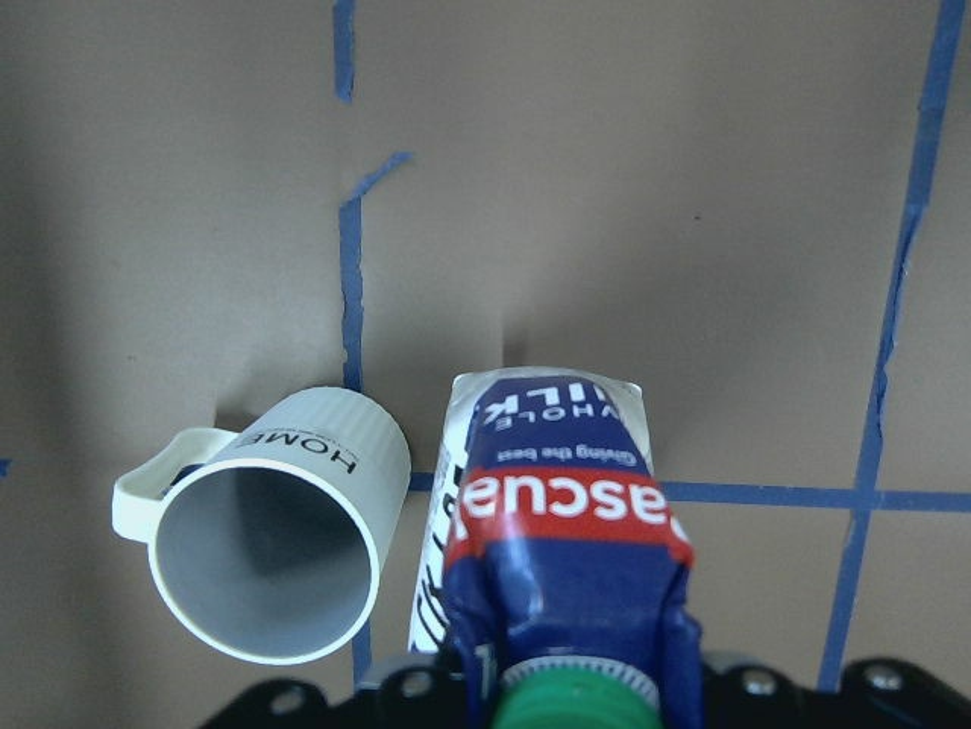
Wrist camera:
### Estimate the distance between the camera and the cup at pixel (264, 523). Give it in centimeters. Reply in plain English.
Estimated at 32 centimetres.

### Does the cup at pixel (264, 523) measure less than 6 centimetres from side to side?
no

